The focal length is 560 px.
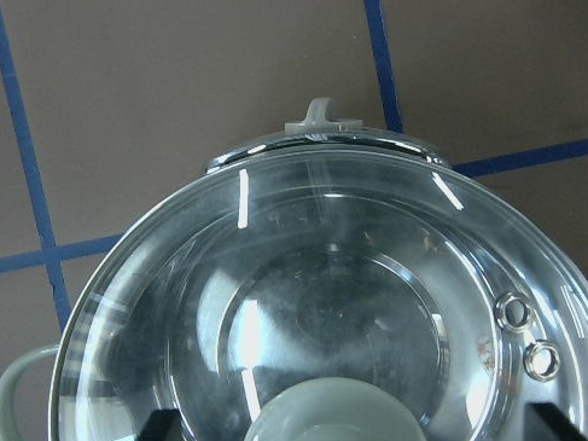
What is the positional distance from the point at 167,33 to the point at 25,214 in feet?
0.50

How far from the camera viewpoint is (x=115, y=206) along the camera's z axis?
14.70 inches

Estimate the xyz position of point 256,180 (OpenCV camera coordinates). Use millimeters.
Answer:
(-16, -17, 236)

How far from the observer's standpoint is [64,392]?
0.24 m

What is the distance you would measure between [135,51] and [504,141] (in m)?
0.24

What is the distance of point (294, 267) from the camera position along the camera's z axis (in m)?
0.28

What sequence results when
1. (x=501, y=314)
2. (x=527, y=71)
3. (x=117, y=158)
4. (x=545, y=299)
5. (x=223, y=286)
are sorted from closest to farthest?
(x=545, y=299)
(x=501, y=314)
(x=223, y=286)
(x=527, y=71)
(x=117, y=158)

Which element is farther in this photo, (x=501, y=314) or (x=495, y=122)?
(x=495, y=122)

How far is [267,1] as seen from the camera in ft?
1.15

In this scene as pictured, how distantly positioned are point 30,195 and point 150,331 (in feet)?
0.55

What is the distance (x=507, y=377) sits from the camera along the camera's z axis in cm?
26.3

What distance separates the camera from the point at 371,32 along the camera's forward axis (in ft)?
1.14

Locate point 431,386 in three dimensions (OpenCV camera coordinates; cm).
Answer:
(7.2, 8.6, 29.1)

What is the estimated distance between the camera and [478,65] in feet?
1.12

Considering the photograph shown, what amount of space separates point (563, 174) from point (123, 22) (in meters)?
0.29

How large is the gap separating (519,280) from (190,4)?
0.26 meters

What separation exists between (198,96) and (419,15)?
14.8cm

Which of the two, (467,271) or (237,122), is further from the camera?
(237,122)

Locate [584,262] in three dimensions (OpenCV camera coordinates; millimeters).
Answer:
(184, 27, 348)

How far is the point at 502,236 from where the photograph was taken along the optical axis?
0.23 meters

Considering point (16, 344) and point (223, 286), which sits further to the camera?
point (16, 344)

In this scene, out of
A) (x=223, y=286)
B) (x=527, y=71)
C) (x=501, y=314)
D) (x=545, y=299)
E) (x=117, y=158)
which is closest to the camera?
(x=545, y=299)

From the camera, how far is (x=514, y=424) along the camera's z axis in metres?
0.26
